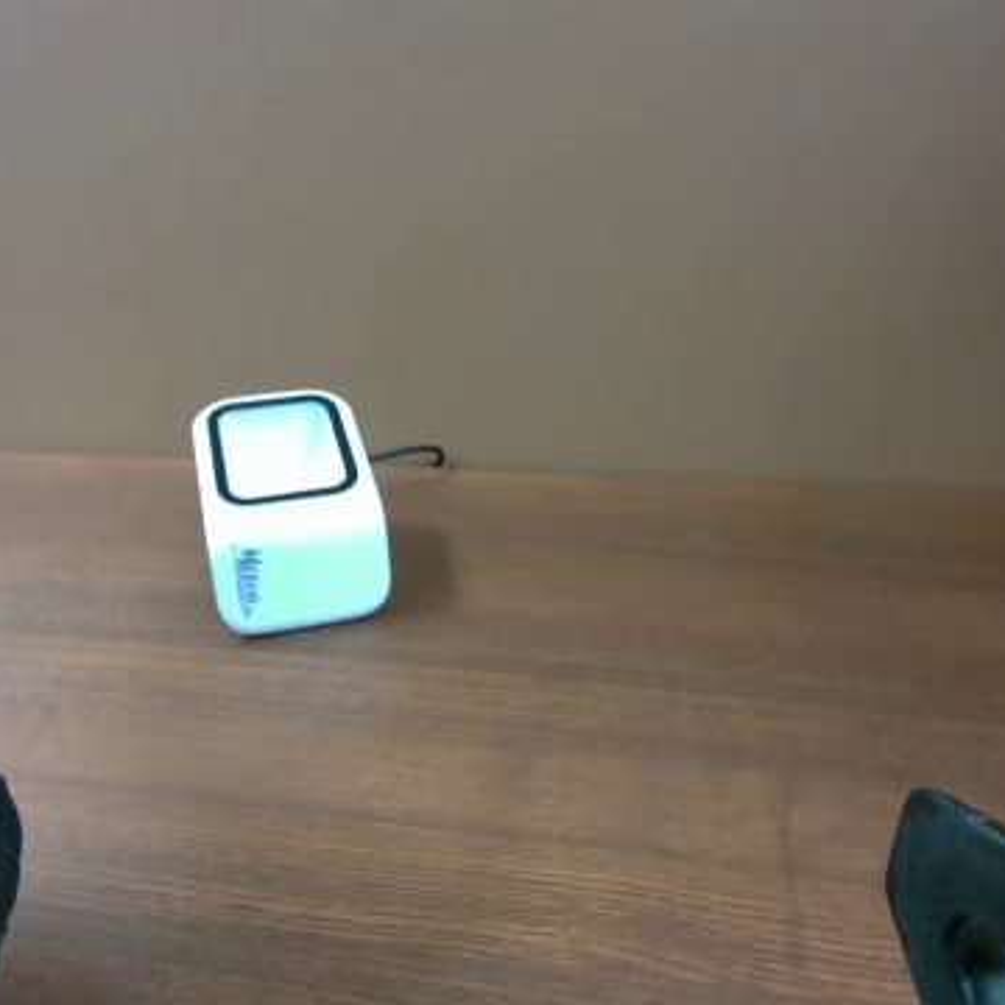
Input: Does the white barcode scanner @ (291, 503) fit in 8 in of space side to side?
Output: Yes
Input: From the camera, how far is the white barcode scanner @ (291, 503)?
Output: 17.9 in
